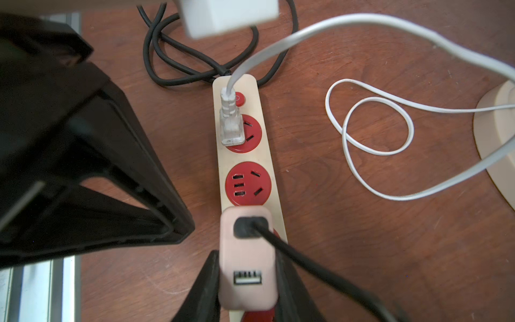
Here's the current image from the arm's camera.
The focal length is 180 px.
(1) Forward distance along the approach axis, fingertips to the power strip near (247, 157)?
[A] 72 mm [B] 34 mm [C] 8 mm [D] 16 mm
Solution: [A] 72 mm
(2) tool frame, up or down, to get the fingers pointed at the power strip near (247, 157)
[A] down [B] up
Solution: [B] up
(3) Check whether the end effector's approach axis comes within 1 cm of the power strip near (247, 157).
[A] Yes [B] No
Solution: [B] No
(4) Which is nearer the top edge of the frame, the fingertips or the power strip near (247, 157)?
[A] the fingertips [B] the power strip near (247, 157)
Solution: [B] the power strip near (247, 157)
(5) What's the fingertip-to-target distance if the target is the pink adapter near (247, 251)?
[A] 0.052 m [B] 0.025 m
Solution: [B] 0.025 m
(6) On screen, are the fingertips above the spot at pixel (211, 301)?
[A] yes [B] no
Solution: [A] yes
